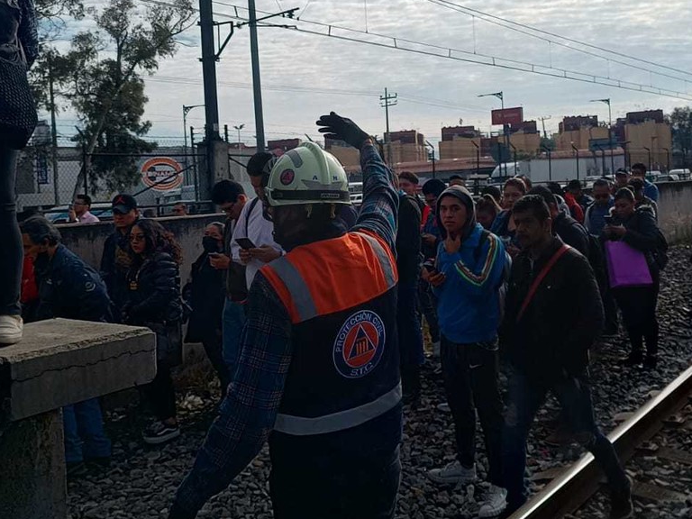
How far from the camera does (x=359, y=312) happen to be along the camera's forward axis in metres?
2.70

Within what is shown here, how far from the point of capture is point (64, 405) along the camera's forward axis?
3.57 m

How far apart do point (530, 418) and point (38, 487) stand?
2559 mm

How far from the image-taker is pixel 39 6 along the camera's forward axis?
22.5 metres

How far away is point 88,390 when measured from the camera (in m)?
3.74

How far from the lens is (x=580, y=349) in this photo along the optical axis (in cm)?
466

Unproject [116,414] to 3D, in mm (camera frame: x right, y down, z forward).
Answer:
(-1904, 1283, 7300)

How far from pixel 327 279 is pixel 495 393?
296cm

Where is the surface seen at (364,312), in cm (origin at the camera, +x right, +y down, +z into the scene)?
(6, 17, 272)

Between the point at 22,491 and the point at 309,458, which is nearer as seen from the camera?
the point at 309,458

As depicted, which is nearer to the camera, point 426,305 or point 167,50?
point 426,305

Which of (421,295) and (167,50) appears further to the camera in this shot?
(167,50)

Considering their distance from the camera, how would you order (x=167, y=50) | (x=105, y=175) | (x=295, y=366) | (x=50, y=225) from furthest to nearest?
1. (x=167, y=50)
2. (x=105, y=175)
3. (x=50, y=225)
4. (x=295, y=366)

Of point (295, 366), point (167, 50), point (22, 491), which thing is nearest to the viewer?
point (295, 366)

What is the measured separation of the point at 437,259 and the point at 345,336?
2.96 m

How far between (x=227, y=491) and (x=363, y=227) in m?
2.97

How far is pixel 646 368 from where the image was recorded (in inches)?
327

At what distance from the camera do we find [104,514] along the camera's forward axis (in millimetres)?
5276

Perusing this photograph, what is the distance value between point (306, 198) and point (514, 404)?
2561 millimetres

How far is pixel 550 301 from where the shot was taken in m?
4.70

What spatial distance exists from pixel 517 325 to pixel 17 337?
2.59m

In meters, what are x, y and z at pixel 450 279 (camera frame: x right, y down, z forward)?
(0.67, 0.13, 5.36)

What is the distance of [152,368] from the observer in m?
4.07
